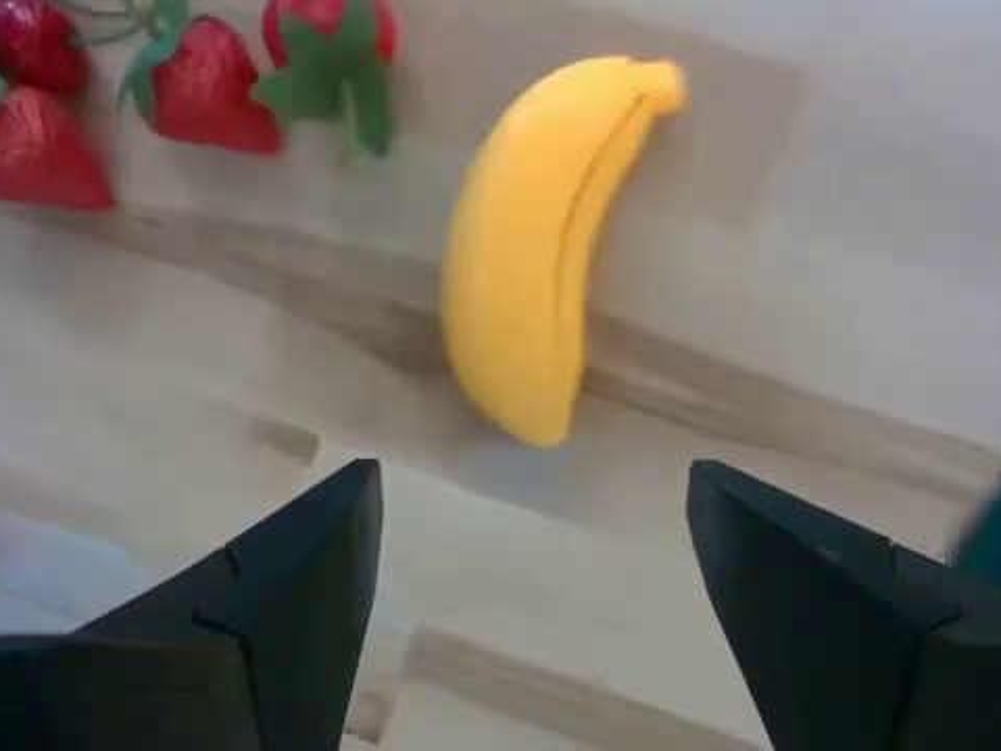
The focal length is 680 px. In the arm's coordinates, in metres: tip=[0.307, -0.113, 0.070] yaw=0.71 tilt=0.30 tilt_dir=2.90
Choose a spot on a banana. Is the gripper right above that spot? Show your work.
Banana: pixel (559, 153)
Spot straight below the gripper: (575, 419)
Gap right in the picture ≈ -0.004 m
Gap up in the picture ≈ 0.061 m
Picture right, in the arm's axes = (cos(yaw), sin(yaw)) = (cos(0.71), sin(0.71)) = (0.758, 0.652)
Picture up, in the arm's axes = (-sin(yaw), cos(yaw)) = (-0.652, 0.758)
Move = gap right × picture right + gap up × picture up = -0.004 × (0.758, 0.652) + 0.061 × (-0.652, 0.758) = (-0.043, 0.044) m
New position = tip + move = (0.307, -0.113) + (-0.043, 0.044) = (0.264, -0.069) m
Length of the move = √((-0.043)² + 0.044²) = 0.062 m
Lined up (within 0.02 m)? 0.062 ≥ 0.02, so no
